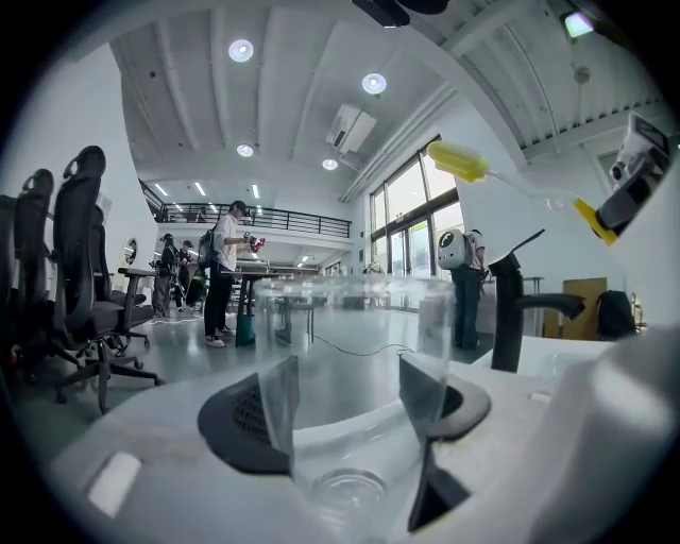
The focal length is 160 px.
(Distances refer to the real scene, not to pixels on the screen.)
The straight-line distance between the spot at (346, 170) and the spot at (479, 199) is 4.94 metres.
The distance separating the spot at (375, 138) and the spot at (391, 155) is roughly 0.87 metres.
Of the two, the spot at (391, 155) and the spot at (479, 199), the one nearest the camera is the spot at (479, 199).
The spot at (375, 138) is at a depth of 3.97 metres.
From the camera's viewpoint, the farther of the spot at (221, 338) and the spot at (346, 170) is the spot at (346, 170).
